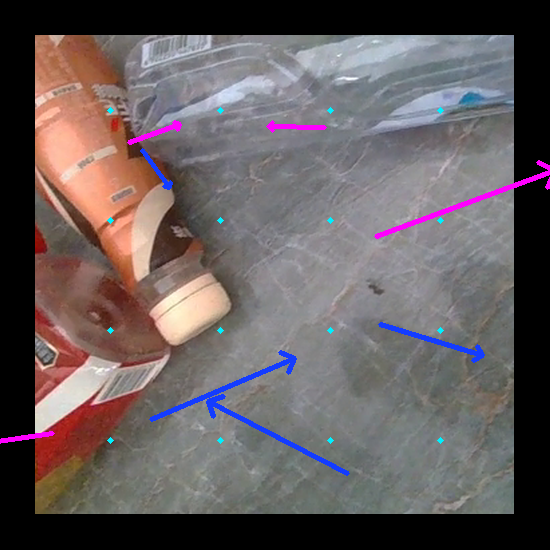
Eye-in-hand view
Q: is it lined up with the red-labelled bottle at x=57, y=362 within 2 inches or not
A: No
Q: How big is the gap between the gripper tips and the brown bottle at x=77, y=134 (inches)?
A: 6.6 inches
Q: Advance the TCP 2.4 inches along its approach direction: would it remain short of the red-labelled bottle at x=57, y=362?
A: Yes
